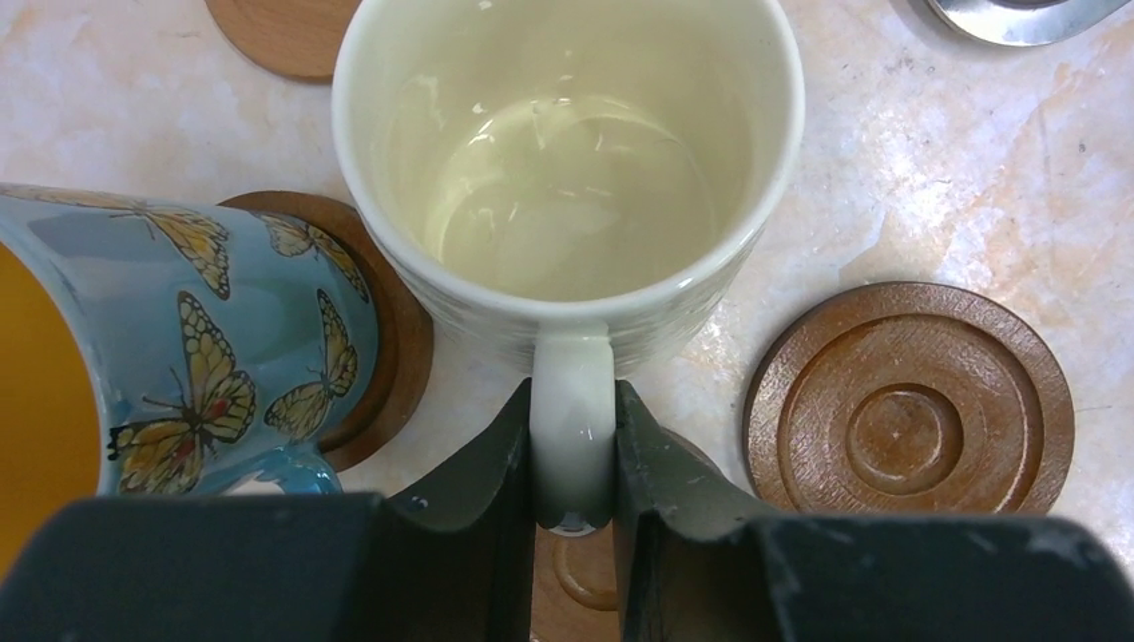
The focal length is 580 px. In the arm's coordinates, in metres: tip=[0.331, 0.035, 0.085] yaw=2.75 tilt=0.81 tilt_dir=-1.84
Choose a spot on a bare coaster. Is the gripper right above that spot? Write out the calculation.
Bare coaster: pixel (910, 416)
Spot straight below the gripper: (576, 396)
Gap right in the image ≈ 0.110 m
Gap up in the image ≈ -0.018 m
Image right, in the arm's axes = (cos(yaw), sin(yaw)) = (cos(2.75), sin(2.75)) = (-0.924, 0.382)
Image up, in the arm's axes = (-sin(yaw), cos(yaw)) = (-0.382, -0.924)
Move = gap right × image right + gap up × image up = 0.110 × (-0.924, 0.382) + (-0.018) × (-0.382, -0.924) = (-0.095, 0.059) m
Target = tip + move = (0.331, 0.035) + (-0.095, 0.059) = (0.236, 0.094) m
Distance to move = √((-0.095)² + 0.059²) = 0.112 m
Lined up (within 0.02 m)? 0.112 ≥ 0.02, so no
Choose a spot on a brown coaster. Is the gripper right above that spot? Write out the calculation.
Brown coaster: pixel (578, 578)
Spot straight below the gripper: (576, 396)
Gap right in the image ≈ -0.008 m
Gap up in the image ≈ -0.085 m
Image right, in the arm's axes = (cos(yaw), sin(yaw)) = (cos(2.75), sin(2.75)) = (-0.924, 0.382)
Image up, in the arm's axes = (-sin(yaw), cos(yaw)) = (-0.382, -0.924)
Move = gap right × image right + gap up × image up = -0.008 × (-0.924, 0.382) + (-0.085) × (-0.382, -0.924) = (0.040, 0.075) m
Target = tip + move = (0.331, 0.035) + (0.040, 0.075) = (0.371, 0.110) m
Distance to move = √(0.040² + 0.075²) = 0.085 m
Lined up (within 0.02 m)? 0.085 ≥ 0.02, so no
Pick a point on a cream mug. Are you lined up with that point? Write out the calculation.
Cream mug: pixel (567, 174)
Spot straight below the gripper: (576, 396)
Gap right in the image ≈ -0.007 m
Gap up in the image ≈ 0.062 m
Image right, in the arm's axes = (cos(yaw), sin(yaw)) = (cos(2.75), sin(2.75)) = (-0.924, 0.382)
Image up, in the arm's axes = (-sin(yaw), cos(yaw)) = (-0.382, -0.924)
Move = gap right × image right + gap up × image up = -0.007 × (-0.924, 0.382) + 0.062 × (-0.382, -0.924) = (-0.017, -0.060) m
Target = tip + move = (0.331, 0.035) + (-0.017, -0.060) = (0.314, -0.025) m
Distance to move = √((-0.017)² + (-0.060)²) = 0.062 m
Lined up (within 0.02 m)? 0.062 ≥ 0.02, so no
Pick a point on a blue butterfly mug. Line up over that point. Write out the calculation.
Blue butterfly mug: pixel (202, 348)
Spot straight below the gripper: (576, 396)
Gap right in the image ≈ -0.076 m
Gap up in the image ≈ 0.015 m
Image right, in the arm's axes = (cos(yaw), sin(yaw)) = (cos(2.75), sin(2.75)) = (-0.924, 0.382)
Image up, in the arm's axes = (-sin(yaw), cos(yaw)) = (-0.382, -0.924)
Move = gap right × image right + gap up × image up = -0.076 × (-0.924, 0.382) + 0.015 × (-0.382, -0.924) = (0.064, -0.043) m
Target = tip + move = (0.331, 0.035) + (0.064, -0.043) = (0.395, -0.008) m
Distance to move = √(0.064² + (-0.043)²) = 0.077 m
Lined up already (within 0.02 m)? 0.077 ≥ 0.02, so no
